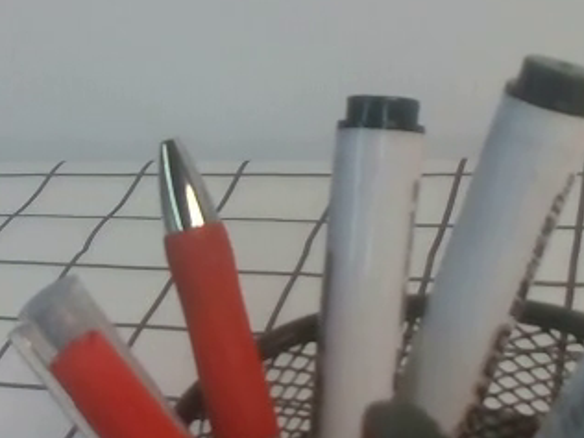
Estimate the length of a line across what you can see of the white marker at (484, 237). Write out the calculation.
Actual size ≈ 1.4 cm
Edges: (454, 225), (538, 259)
Apparent size = sqrt((538 - 454)^2 + (259 - 225)^2) = 91 px
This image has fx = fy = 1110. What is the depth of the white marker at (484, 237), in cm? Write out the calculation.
Depth = focal length * actual size / apparent size = 1110 * 1.4 / 91 = 17.1 cm
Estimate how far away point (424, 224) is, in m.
0.44
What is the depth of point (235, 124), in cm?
50.5
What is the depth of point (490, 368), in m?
0.19
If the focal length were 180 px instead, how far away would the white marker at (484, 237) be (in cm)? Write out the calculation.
Depth = focal length * actual size / apparent size = 180 * 1.4 / 91 = 2.8 cm
